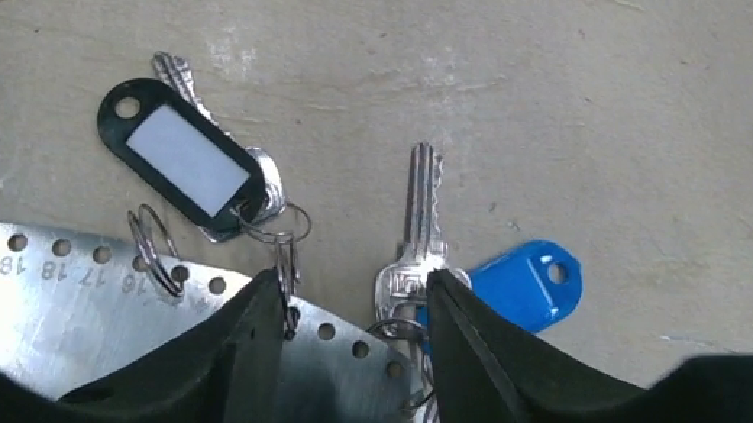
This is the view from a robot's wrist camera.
Which would a vertical shutter slit moving right-to-left across the frame expose first, the blue tag at [529, 283] or the black-tagged key at [200, 170]?
Answer:
the blue tag
In the camera view, which side of the blue tag at [529, 283], right or left, faces toward the gripper?
Answer:
left
